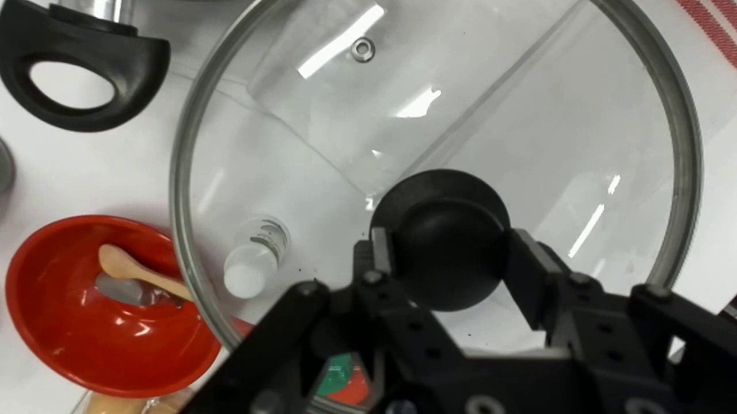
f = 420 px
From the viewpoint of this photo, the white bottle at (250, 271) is 0.26 m away.
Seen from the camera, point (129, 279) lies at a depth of 0.35 m.
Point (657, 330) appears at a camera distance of 0.11 m.
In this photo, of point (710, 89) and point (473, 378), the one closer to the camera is point (473, 378).
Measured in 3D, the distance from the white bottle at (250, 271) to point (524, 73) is 0.24 m.
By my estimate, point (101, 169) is 0.34 m from the camera.
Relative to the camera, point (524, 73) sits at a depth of 0.31 m.
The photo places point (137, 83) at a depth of 0.21 m.
